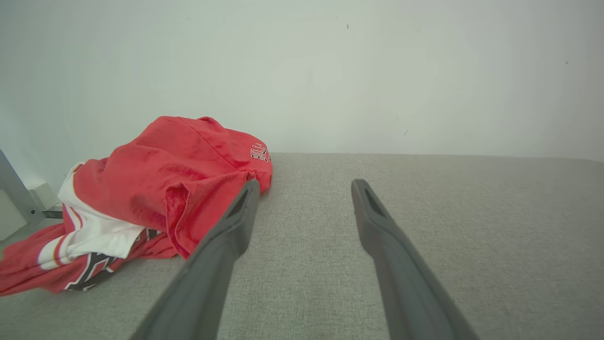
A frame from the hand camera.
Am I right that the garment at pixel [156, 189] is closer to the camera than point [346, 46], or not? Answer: Yes.
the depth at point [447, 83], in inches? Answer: I'd say 22.3 inches.
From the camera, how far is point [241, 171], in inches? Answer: 11.5 inches or so.
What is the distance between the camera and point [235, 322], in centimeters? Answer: Somewhere near 18.8 centimeters.
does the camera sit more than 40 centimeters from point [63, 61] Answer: Yes.
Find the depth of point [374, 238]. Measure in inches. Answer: Its depth is about 3.1 inches.
